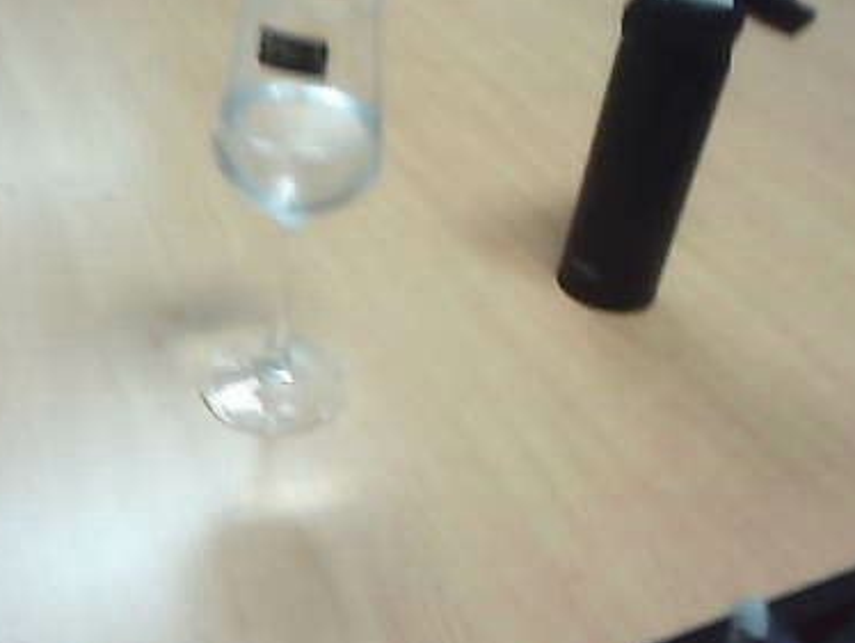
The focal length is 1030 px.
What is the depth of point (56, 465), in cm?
47.3
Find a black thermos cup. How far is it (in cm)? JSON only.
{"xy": [682, 19], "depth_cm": 56.0}
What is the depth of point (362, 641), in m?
0.416
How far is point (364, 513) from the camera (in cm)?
47.5
